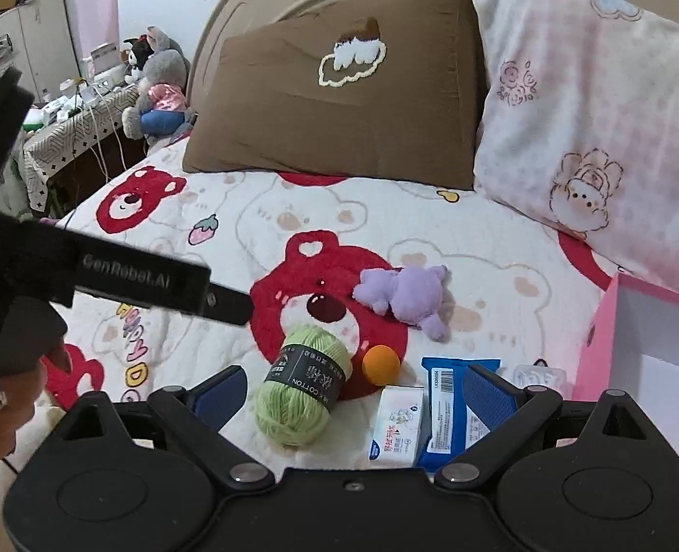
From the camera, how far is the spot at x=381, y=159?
Approximately 57.3 cm

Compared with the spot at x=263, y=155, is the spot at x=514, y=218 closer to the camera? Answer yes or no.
Yes

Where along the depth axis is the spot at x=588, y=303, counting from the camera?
Approximately 37.3 cm

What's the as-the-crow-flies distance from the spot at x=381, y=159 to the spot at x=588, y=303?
Approximately 38.7 cm

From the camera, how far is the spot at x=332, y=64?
Approximately 55.5 cm

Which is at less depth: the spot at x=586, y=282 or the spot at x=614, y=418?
The spot at x=614, y=418

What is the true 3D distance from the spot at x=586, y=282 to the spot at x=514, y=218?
Approximately 15.0 cm

